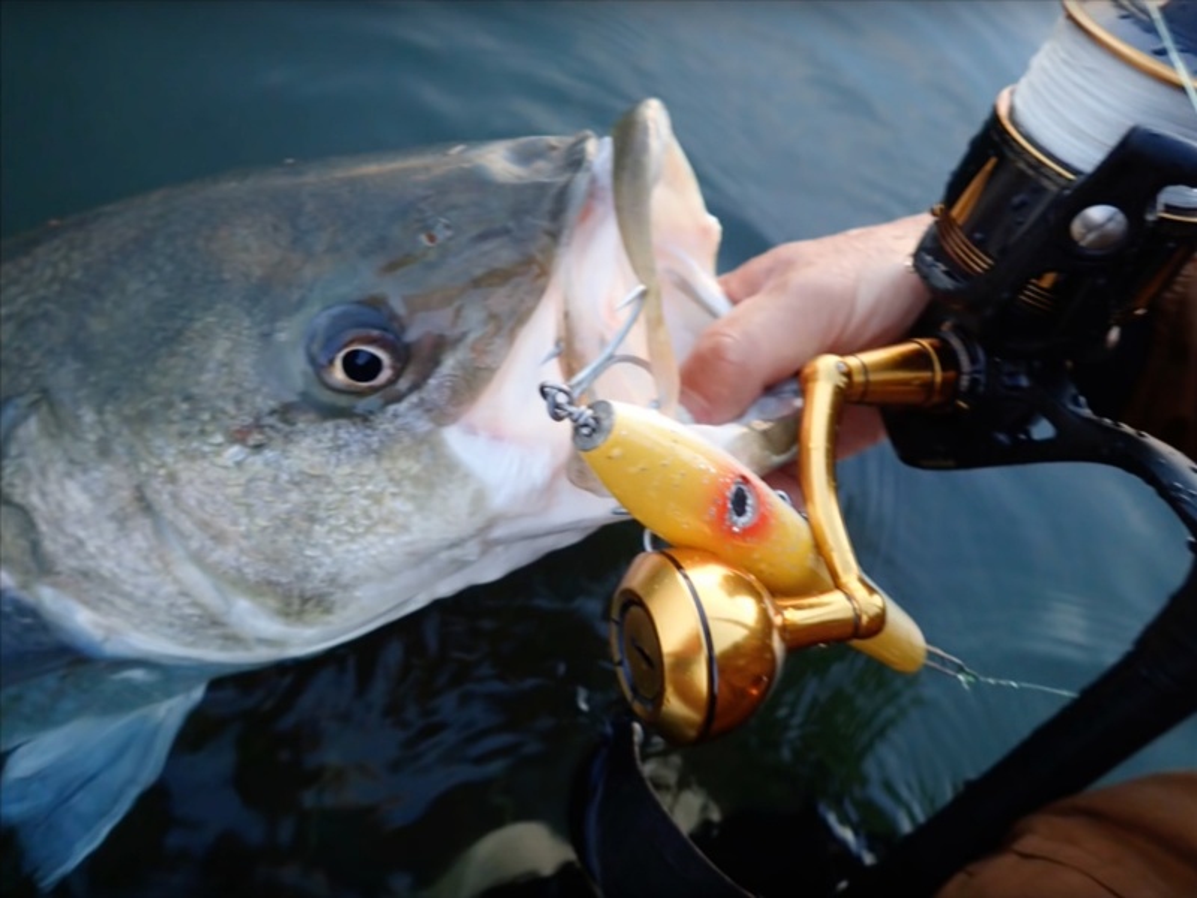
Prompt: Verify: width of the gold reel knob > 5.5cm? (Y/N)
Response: N

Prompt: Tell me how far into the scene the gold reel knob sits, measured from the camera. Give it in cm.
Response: 34.1

